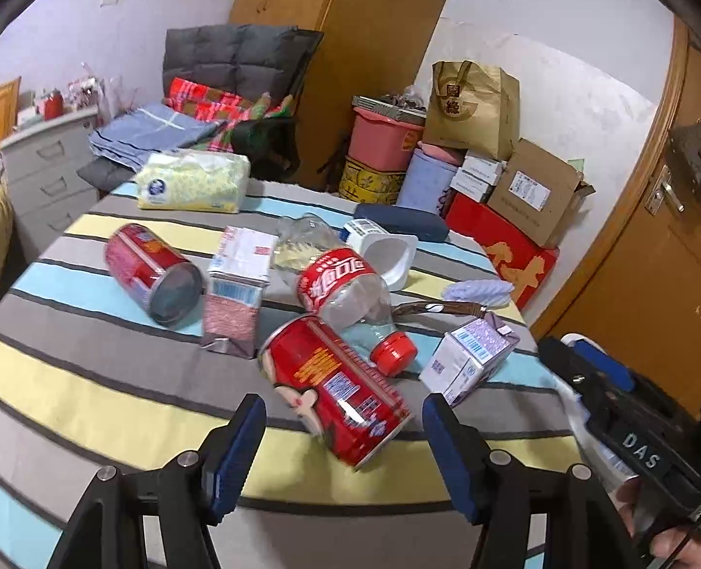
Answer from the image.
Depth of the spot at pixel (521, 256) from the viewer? 82.0 centimeters
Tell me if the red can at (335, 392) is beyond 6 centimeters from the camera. yes
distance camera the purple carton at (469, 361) 17.7 centimeters
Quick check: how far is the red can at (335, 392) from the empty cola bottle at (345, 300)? 7.2 centimeters
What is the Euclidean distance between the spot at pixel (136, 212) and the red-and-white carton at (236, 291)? 25.3 centimeters
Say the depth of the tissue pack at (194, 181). 28.8 centimeters
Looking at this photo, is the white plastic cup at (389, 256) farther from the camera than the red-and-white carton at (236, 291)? yes
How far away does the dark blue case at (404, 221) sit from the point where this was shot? 38.5 centimeters
